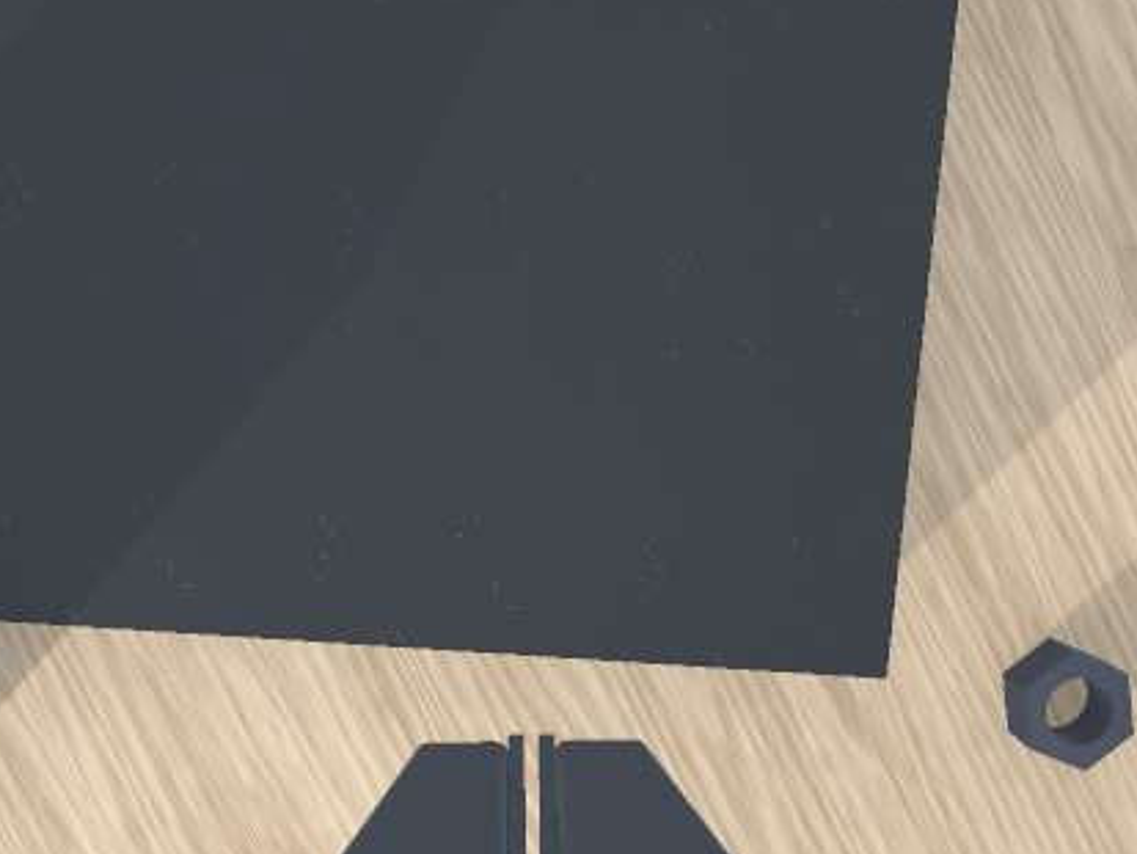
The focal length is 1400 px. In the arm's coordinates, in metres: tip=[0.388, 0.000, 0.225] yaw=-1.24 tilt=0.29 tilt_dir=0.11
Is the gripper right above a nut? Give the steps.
Nut: at (1094, 720)
Spot straight below the gripper: (468, 450)
Gap right in the picture ≈ 0.153 m
Gap up in the picture ≈ -0.076 m
Picture right, in the arm's axes = (cos(yaw), sin(yaw)) = (cos(-1.24), sin(-1.24)) = (0.325, -0.946)
Picture up, in the arm's axes = (-sin(yaw), cos(yaw)) = (0.946, 0.325)
Move = gap right * picture right + gap up * picture up = 0.153 * (0.325, -0.946) + (-0.076) * (0.946, 0.325) = (-0.022, -0.169) m
Goal = tip + move = (0.388, 0.000) + (-0.022, -0.169) = (0.366, -0.169) m
Length of the move = sqrt((-0.022)^2 + (-0.169)^2) = 0.170 m
Lined up (within 0.02 m)? 0.170 >= 0.02, so no
